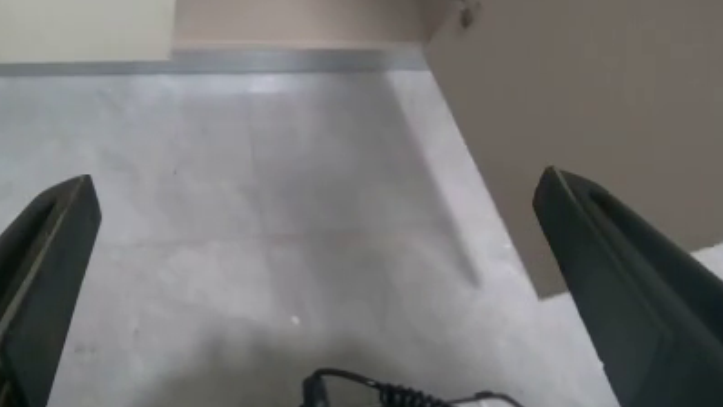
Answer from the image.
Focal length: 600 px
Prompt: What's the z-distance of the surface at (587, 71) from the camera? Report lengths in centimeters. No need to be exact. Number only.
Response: 65

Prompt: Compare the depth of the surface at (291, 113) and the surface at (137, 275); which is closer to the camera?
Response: surface at (137, 275)

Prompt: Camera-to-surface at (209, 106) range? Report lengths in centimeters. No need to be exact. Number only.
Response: 88

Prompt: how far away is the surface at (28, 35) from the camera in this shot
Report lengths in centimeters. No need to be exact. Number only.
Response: 64

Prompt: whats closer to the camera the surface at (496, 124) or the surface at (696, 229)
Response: surface at (696, 229)

